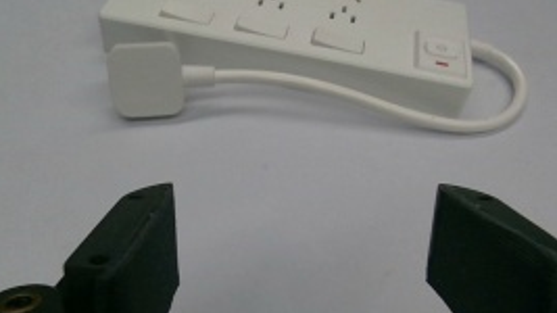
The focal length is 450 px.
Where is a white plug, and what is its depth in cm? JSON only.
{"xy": [147, 80], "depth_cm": 22.9}
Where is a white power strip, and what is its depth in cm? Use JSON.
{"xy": [291, 19], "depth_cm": 26.6}
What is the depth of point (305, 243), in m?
0.207
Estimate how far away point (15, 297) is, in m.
0.072
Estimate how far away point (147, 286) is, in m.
0.085
